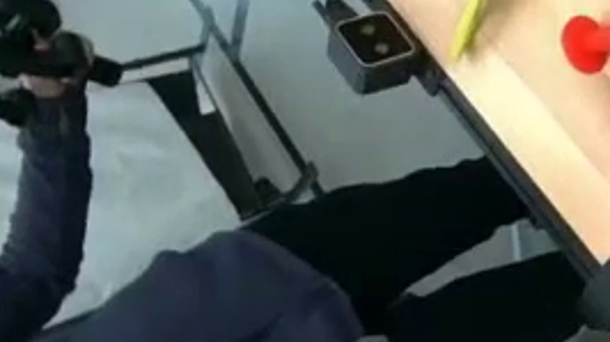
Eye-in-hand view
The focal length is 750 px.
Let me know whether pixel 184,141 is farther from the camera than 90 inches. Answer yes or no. yes
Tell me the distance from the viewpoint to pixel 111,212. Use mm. 2548
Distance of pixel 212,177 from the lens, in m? 2.767
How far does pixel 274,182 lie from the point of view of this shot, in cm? 283.4
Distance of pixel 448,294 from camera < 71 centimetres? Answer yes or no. no
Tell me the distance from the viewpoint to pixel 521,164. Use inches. 17.8
